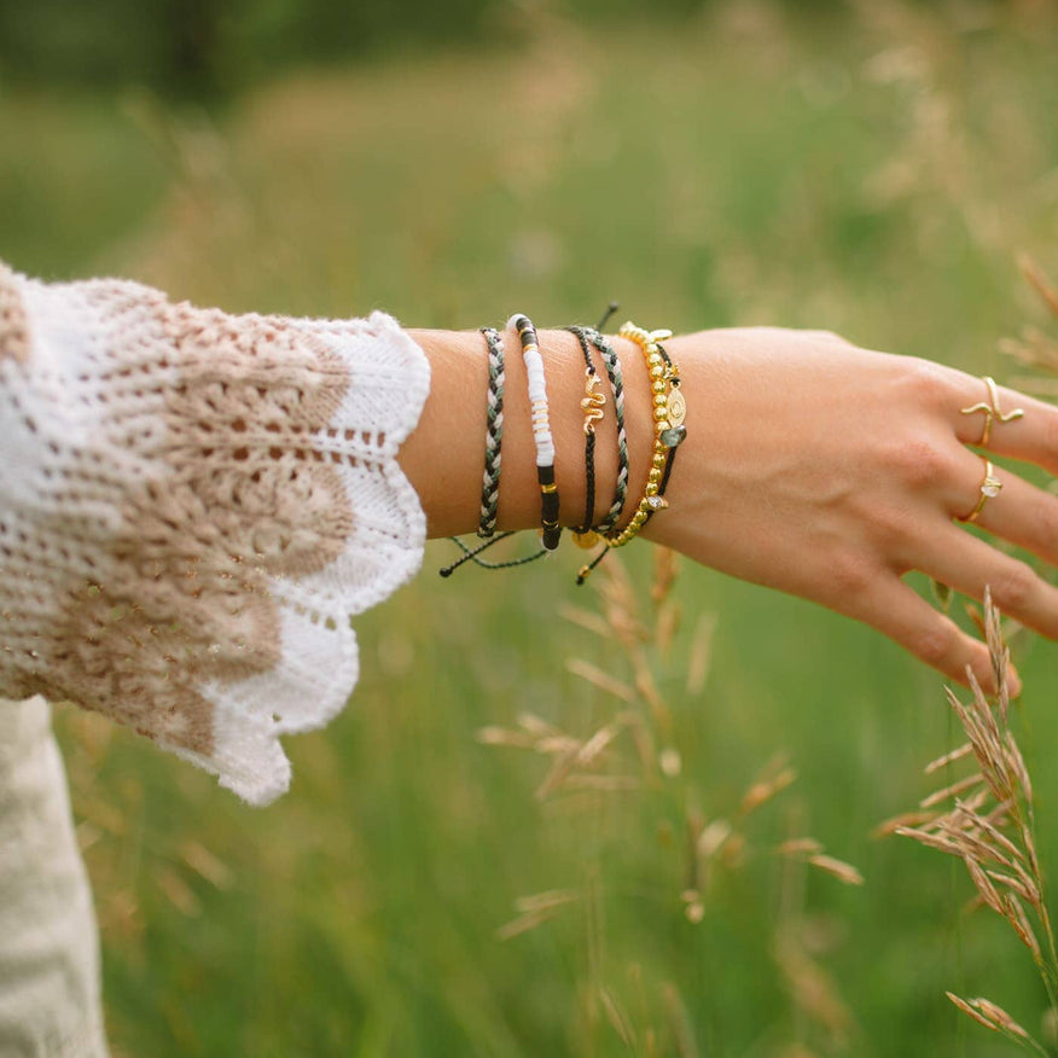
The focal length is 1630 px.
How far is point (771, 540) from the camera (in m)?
0.423
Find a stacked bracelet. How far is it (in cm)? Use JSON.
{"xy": [663, 436], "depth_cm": 41.4}
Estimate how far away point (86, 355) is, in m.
0.371
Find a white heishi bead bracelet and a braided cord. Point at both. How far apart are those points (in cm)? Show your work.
White heishi bead bracelet: pixel (539, 430), depth ≈ 40.8 cm
Braided cord: pixel (493, 431), depth ≈ 40.5 cm
Gap in the image plane ≈ 1.1 cm
Depth gap = 40.8 - 40.5 = 0.3 cm
Total distance = √(gap in the image plane² + depth gap²) = √(1.1² + 0.3²) = 1.1 cm
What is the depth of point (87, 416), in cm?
36.5
